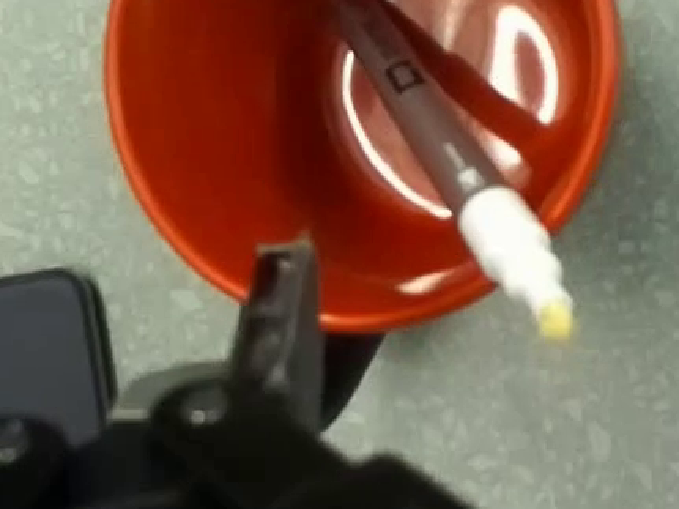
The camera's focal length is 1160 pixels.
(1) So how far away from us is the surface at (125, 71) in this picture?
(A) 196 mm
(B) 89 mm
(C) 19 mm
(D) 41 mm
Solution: A
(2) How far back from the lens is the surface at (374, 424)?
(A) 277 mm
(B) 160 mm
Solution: A
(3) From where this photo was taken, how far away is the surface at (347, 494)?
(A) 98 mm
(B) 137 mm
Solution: A
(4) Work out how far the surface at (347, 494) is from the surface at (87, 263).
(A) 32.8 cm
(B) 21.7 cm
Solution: B
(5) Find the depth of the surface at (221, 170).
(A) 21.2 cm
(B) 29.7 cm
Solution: A
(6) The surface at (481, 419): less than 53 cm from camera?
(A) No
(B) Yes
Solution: B
